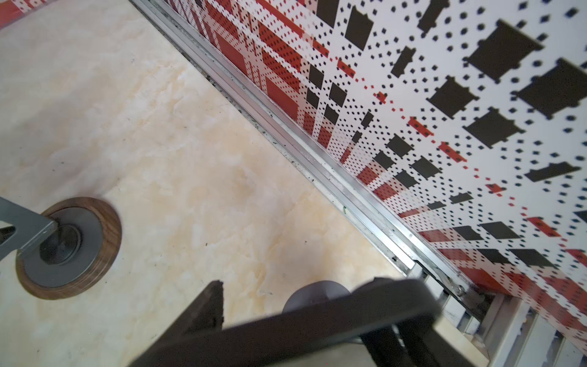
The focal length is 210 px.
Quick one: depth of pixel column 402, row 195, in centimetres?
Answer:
approx. 25 cm
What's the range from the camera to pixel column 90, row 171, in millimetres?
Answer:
approx. 237 mm
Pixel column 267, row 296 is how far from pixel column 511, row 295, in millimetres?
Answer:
approx. 273 mm
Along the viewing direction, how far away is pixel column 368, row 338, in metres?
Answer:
approx. 0.08 m
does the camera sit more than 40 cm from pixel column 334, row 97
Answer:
no
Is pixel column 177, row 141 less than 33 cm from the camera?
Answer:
yes
